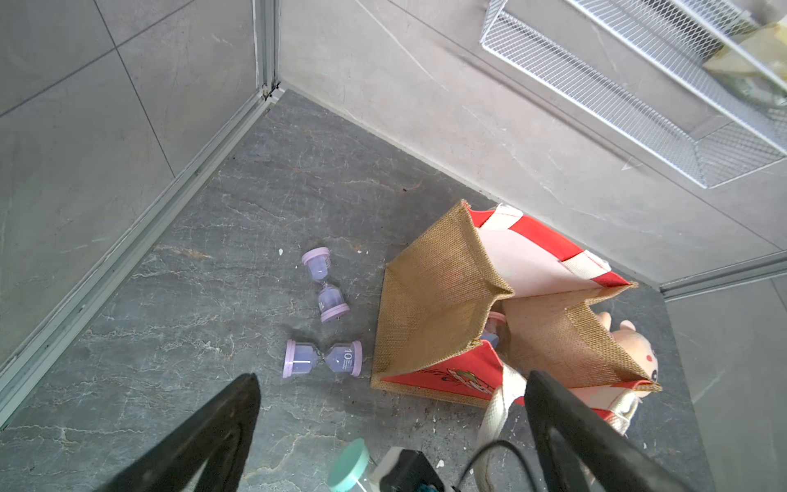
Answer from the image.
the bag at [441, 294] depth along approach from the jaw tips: 22.1 cm
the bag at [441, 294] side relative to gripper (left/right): Right
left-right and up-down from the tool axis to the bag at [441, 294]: Right by 6.2 cm; down by 13.4 cm
